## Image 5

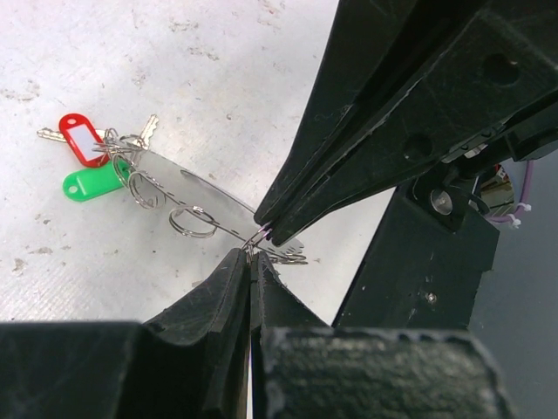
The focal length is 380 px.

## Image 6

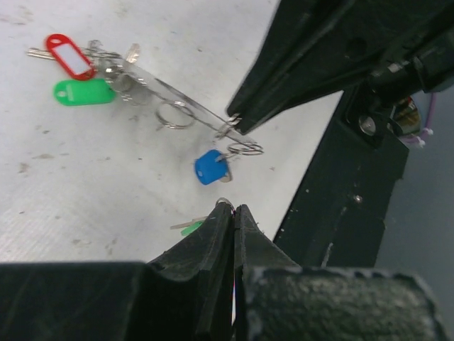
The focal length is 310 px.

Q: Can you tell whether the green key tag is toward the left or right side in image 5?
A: left
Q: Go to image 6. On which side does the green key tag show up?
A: left
